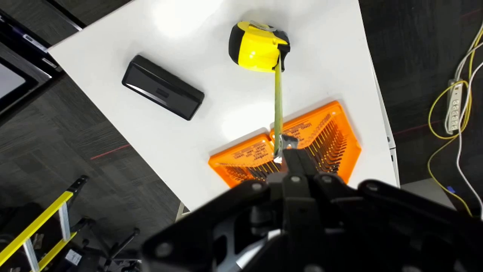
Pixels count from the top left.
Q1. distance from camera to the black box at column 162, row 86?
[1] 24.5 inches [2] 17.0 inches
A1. [2]

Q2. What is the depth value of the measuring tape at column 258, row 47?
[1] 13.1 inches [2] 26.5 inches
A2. [1]

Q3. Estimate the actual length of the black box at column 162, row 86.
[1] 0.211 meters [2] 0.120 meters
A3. [2]

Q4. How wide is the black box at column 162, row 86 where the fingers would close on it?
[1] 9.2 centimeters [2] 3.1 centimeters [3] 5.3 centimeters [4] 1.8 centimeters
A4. [3]

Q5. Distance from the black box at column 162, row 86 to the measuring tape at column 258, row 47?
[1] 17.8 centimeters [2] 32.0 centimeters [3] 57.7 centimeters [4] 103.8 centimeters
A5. [1]

